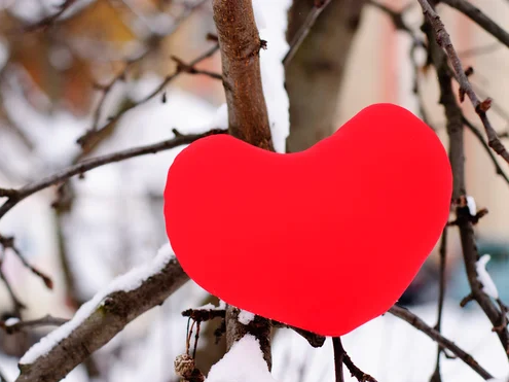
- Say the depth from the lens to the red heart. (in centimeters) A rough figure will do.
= 90
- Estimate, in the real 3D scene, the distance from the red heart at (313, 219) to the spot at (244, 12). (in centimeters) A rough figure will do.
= 28
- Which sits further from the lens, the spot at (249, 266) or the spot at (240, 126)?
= spot at (240, 126)
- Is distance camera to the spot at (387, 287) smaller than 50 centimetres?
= no
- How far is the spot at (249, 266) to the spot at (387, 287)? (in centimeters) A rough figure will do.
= 14
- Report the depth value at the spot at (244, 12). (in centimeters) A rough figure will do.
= 104
